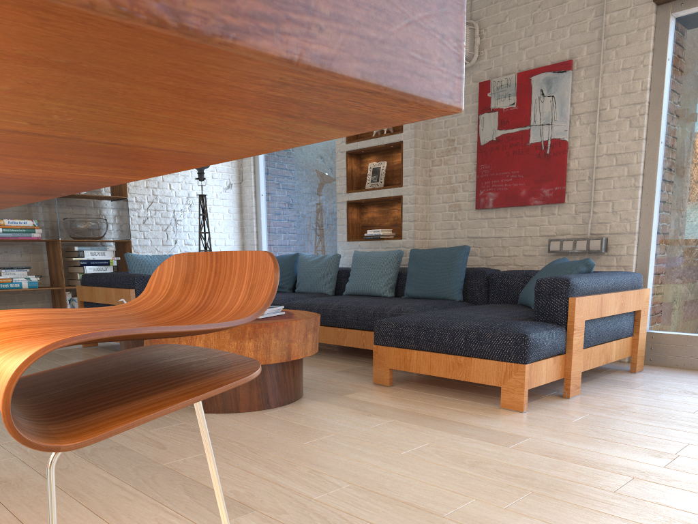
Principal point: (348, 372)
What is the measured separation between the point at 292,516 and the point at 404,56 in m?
1.57

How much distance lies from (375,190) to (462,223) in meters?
0.90

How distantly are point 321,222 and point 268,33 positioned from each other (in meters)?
6.16

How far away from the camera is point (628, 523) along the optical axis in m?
1.69

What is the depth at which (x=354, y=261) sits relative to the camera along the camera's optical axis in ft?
16.6

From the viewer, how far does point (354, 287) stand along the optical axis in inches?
197

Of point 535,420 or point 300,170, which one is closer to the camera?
point 535,420

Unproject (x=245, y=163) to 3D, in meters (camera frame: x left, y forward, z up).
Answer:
(1.19, 6.87, 2.42)

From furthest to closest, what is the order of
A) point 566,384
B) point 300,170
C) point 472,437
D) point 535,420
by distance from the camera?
1. point 300,170
2. point 566,384
3. point 535,420
4. point 472,437

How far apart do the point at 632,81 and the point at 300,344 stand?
2850 mm

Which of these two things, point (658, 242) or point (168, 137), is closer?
point (168, 137)

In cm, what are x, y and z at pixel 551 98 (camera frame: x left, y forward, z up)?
(-144, 422, 195)

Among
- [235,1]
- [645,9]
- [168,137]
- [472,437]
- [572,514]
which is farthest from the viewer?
[645,9]

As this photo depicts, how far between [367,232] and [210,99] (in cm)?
526

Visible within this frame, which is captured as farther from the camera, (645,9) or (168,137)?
(645,9)

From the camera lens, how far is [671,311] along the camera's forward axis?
3.98 m

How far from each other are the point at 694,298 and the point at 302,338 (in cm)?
264

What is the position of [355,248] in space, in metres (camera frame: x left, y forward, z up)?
(-0.06, 5.59, 1.17)

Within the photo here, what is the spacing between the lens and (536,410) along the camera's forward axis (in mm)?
2931

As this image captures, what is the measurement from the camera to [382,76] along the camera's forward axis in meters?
0.32

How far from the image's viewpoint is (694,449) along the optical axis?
91.2 inches

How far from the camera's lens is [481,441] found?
8.03ft

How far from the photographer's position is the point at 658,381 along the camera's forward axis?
3.55 metres
